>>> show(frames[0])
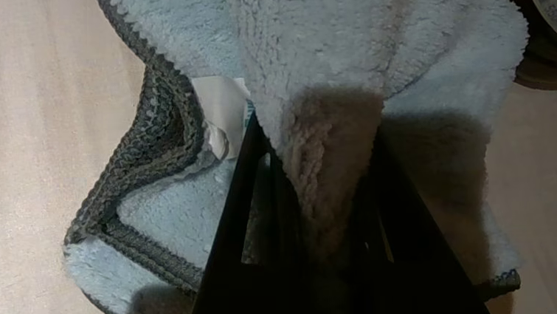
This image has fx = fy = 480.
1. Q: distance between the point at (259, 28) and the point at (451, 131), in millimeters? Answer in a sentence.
That's roughly 62 millimeters.
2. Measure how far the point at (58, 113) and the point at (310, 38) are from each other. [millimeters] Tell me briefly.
109 millimeters
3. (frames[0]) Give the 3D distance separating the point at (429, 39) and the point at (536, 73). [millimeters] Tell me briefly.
approx 83 millimeters
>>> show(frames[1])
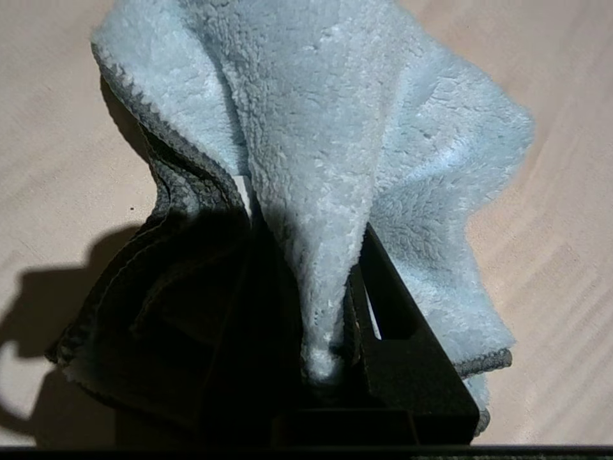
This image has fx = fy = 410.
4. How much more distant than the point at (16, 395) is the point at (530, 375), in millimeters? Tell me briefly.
56 millimeters farther.
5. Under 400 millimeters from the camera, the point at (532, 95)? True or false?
true
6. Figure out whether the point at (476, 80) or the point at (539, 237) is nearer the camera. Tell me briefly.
The point at (476, 80), by the look of it.
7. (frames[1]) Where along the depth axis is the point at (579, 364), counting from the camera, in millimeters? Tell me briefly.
Estimated at 197 millimeters.
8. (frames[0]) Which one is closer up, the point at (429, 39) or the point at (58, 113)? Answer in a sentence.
The point at (429, 39) is closer to the camera.
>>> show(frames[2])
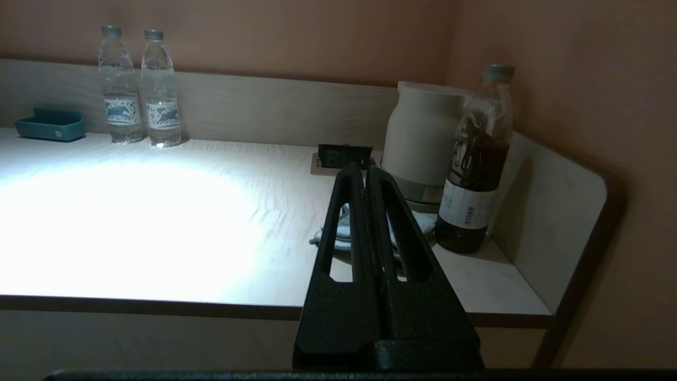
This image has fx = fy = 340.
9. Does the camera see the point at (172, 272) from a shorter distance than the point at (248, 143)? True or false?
true
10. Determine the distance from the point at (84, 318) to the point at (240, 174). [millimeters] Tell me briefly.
Around 346 millimeters.
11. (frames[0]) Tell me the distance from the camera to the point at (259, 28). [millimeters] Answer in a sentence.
It's about 107 millimeters away.
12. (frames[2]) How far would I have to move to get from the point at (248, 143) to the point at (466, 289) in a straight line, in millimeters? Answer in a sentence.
The distance is about 593 millimeters.
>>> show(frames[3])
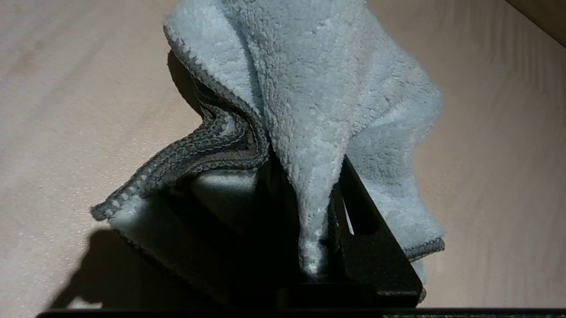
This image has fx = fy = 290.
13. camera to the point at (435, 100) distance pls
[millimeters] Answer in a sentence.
The depth is 140 millimeters.
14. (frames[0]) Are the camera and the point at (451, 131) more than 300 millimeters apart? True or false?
false
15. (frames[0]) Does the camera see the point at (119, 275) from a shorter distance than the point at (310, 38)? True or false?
false
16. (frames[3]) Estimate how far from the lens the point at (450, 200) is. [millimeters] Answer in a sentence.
The depth is 155 millimeters.
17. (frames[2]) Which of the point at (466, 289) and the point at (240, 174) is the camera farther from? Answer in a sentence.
That's the point at (240, 174).
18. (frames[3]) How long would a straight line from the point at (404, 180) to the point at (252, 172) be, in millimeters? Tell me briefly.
Close to 72 millimeters.
